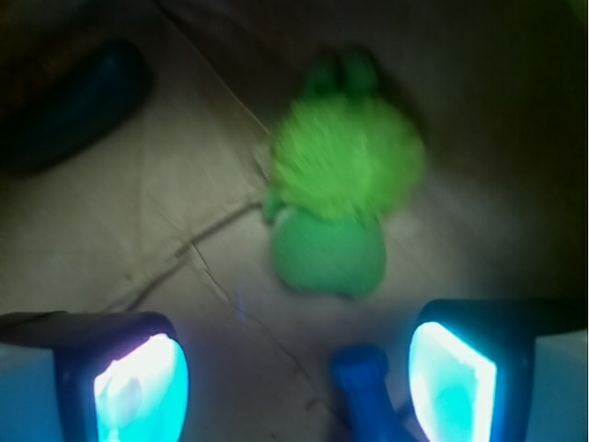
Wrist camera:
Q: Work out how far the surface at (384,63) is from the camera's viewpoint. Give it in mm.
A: The camera is 84 mm from the surface at (384,63).
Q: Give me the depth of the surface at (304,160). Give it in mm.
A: It's about 80 mm away.
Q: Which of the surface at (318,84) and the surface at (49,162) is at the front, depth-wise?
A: Pretty sure it's the surface at (318,84).
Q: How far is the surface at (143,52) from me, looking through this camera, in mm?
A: 117 mm.
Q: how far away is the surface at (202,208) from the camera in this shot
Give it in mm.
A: That's 114 mm.
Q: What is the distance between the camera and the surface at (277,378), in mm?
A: The camera is 114 mm from the surface at (277,378).
